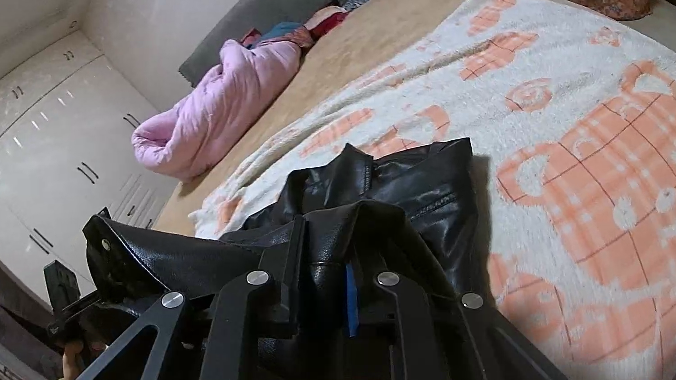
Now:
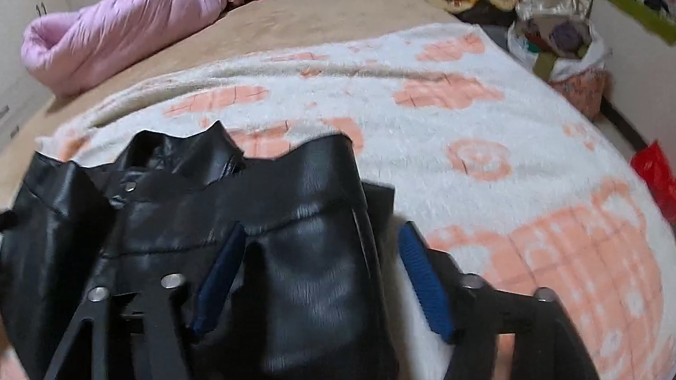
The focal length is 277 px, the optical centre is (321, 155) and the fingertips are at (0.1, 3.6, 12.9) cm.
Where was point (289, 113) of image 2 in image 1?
[394, 119]
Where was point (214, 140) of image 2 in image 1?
[350, 157]
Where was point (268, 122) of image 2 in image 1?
[382, 131]
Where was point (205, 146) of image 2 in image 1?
[344, 163]
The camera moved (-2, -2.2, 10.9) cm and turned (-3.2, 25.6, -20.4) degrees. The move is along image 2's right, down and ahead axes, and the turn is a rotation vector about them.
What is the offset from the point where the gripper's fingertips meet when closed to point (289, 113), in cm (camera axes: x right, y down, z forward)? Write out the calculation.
Same point in image 1: (394, 119)
Lens distortion: small
Corrected for the turn = (394, 119) rotated by (3.2, -25.6, 20.4) degrees = (281, 110)
Shift in x = 281 - 289 = -8 px, too small to triangulate
Estimated depth ≈ 33.2 cm
Right of the camera ≈ -3.9 cm
Down from the camera ≈ -5.2 cm
From the fingertips = (right, down, depth) - fingertips = (-3.9, -5.2, 33.2) - (0.1, 3.6, 12.9) = (-4.0, -8.8, 20.3) cm
Would closing now pinch that exact spot? no
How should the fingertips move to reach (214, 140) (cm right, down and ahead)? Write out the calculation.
Same point in image 1: (350, 157)
Lens distortion: too large to triangulate
Estimated depth ≈ 26.2 cm
Right of the camera ≈ -10.8 cm
Down from the camera ≈ -1.5 cm
From the fingertips = (right, down, depth) - fingertips = (-10.8, -1.5, 26.2) - (0.1, 3.6, 12.9) = (-10.9, -5.1, 13.3) cm
Would closing now pinch that exact spot? no
